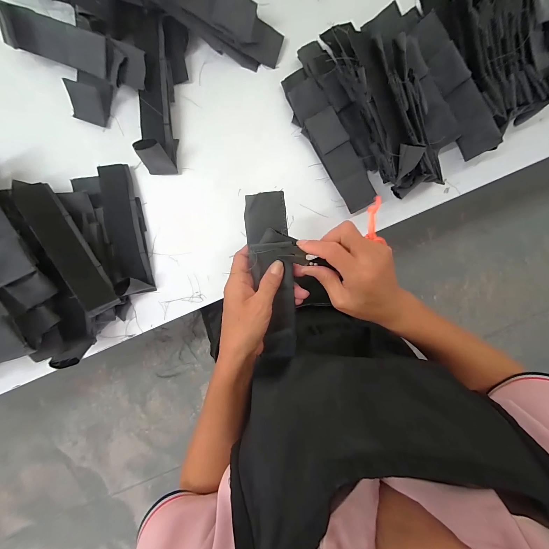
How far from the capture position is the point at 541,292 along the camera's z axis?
121.6 centimetres

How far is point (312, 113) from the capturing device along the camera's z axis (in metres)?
0.377

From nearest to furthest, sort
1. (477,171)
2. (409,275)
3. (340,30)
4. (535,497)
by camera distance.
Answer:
(535,497) → (340,30) → (477,171) → (409,275)

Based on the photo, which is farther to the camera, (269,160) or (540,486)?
(269,160)

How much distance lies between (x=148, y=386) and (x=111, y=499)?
90.6 cm

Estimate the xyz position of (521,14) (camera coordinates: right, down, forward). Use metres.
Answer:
(0.314, -0.330, 0.330)

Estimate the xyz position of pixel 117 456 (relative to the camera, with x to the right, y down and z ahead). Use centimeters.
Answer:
(-88.7, 102.5, 146.9)

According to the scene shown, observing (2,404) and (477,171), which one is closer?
(477,171)

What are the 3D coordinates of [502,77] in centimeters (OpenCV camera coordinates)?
(30.6, -26.4, 34.9)

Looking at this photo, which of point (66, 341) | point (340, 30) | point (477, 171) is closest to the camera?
point (340, 30)

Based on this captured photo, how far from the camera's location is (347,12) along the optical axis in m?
0.385

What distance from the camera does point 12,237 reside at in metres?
0.331

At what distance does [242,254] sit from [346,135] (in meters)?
0.246

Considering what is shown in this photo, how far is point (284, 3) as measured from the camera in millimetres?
377

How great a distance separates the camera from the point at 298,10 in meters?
0.379

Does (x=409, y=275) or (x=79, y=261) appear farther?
(x=409, y=275)

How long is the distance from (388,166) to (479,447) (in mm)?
328

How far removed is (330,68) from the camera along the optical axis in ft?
1.207

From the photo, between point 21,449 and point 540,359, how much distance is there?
2778mm

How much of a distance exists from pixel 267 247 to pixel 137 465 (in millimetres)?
1821

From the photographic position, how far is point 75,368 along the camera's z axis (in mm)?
1302

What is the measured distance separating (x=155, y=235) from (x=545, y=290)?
166.0cm

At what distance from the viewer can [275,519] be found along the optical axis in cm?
15.2
